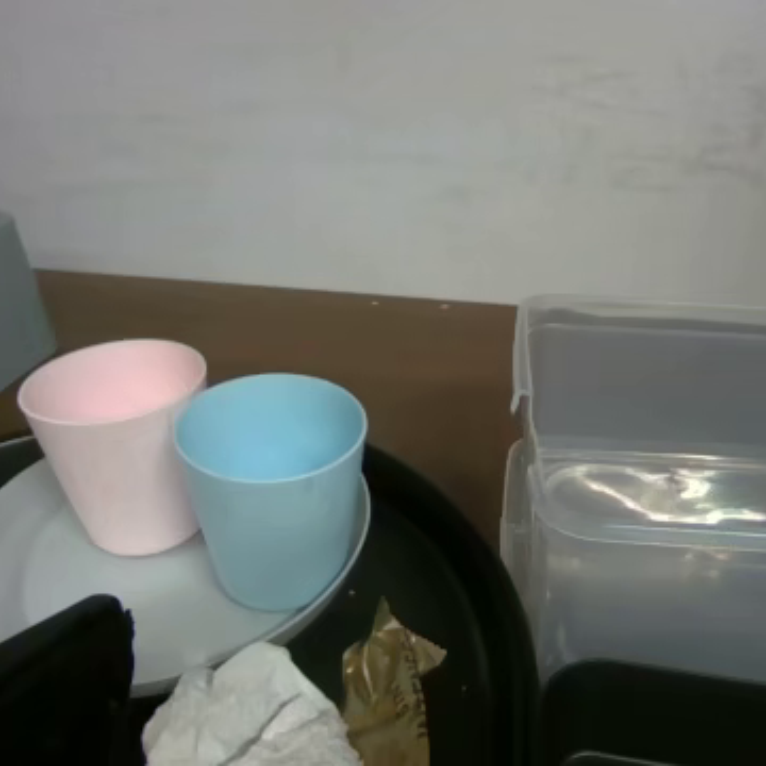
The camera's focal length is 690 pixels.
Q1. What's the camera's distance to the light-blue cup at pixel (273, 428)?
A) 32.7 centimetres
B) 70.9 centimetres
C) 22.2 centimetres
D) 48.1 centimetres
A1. A

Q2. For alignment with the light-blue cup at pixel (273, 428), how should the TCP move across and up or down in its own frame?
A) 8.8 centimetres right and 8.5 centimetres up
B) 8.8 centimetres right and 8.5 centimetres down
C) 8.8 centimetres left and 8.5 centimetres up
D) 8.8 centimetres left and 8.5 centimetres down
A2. D

